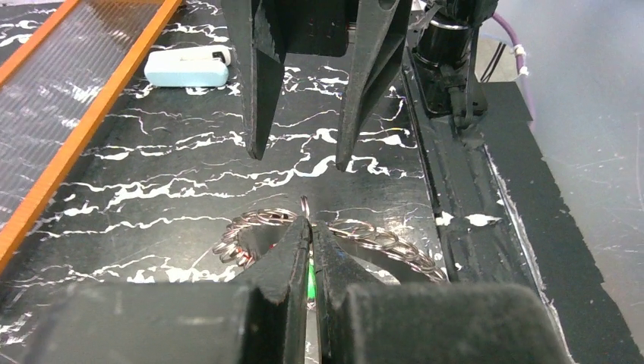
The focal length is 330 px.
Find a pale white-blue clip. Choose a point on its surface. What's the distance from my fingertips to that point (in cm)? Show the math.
Where the fingertips would meet: pixel (310, 224), depth ≈ 14.9 cm
Pale white-blue clip: pixel (188, 67), depth ≈ 40.9 cm
Forward = object depth − fingertip depth = 40.9 − 14.9 = 26.0 cm
Right of the fingertips ≈ -15.7 cm
Down from the fingertips ≈ -16.5 cm
Total distance = √(forward² + right² + down²) = √(26.0² + (-15.7)² + (-16.5)²) = 34.6 cm
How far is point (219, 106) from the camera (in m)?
0.41
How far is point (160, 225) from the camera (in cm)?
32.4
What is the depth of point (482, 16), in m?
0.34
